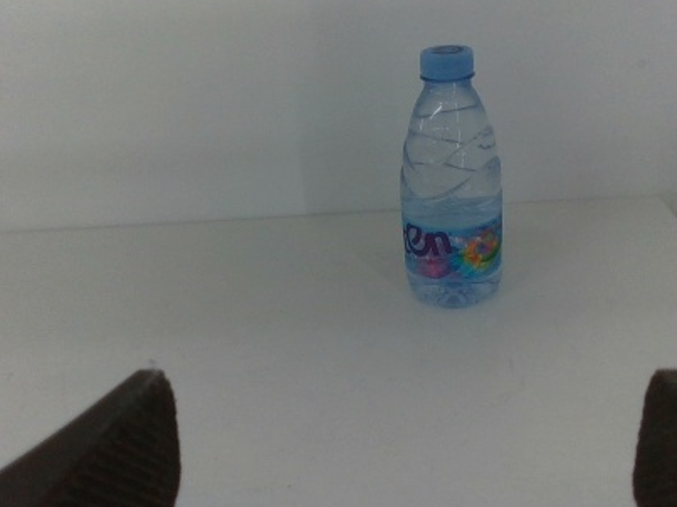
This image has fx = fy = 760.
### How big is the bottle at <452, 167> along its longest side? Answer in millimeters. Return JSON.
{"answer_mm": 165}

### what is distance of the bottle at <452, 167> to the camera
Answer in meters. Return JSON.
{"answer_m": 0.463}

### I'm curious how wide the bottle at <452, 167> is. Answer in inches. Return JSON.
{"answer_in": 2.4}

